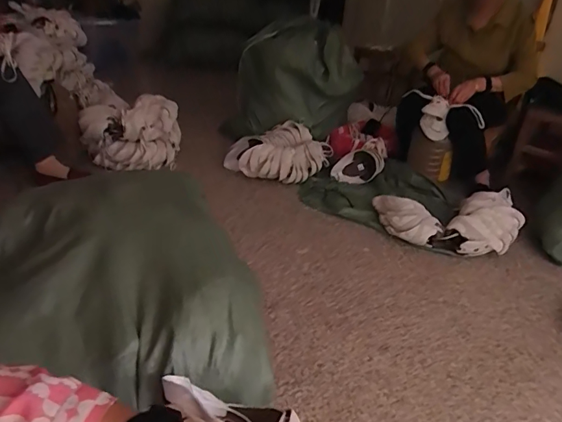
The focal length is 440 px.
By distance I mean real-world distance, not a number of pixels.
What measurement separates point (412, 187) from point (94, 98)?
133.1cm

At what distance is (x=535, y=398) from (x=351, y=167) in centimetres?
107.6

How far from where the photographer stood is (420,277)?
1.371 m

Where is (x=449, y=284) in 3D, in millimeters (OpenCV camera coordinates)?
(518, 225, 1351)

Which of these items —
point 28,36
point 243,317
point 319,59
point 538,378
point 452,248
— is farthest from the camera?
point 319,59

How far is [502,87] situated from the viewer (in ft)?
5.755

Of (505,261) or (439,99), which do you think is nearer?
(505,261)

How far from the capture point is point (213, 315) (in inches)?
31.83

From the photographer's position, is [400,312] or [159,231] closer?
[159,231]

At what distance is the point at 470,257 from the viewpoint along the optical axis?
1.480 metres

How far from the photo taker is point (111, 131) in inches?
61.08

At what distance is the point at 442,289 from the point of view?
4.345 feet

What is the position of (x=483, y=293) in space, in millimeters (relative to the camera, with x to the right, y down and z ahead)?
(612, 250, 1325)

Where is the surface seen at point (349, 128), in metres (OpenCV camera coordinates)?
(0.337, -0.407, 2.158)

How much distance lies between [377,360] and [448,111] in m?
1.080

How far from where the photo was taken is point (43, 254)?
0.883 metres

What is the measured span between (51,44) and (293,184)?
981 mm

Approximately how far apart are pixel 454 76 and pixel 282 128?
0.815m

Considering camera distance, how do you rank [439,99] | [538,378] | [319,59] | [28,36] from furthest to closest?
[319,59] > [439,99] > [28,36] > [538,378]

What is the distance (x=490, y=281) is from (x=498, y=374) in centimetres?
38.3

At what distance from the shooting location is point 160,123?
1.597m

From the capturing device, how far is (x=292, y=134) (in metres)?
1.816

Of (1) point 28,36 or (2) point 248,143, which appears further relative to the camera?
(2) point 248,143
